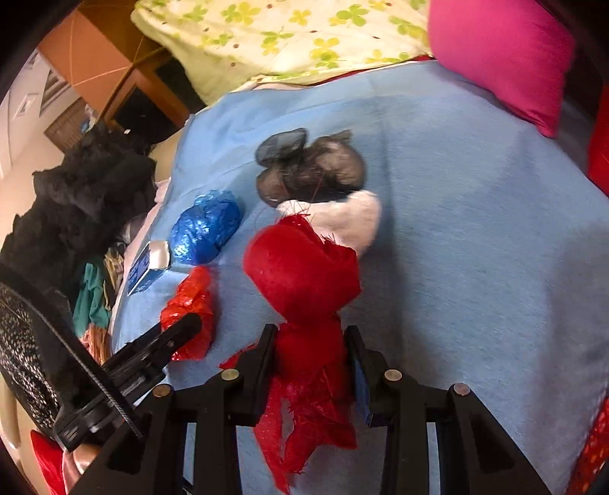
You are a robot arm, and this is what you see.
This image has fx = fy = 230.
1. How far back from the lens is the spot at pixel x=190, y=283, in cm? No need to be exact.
Estimated at 22 cm.
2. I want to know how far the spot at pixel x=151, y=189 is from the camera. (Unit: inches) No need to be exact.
I'd say 22 in.
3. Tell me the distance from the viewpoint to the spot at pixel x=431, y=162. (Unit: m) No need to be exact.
Roughly 0.17 m.
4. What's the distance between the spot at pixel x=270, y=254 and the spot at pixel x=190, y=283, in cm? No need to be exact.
Close to 16 cm.
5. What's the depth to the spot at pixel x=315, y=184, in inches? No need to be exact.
That's 7 in.
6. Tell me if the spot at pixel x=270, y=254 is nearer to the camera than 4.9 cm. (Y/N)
N
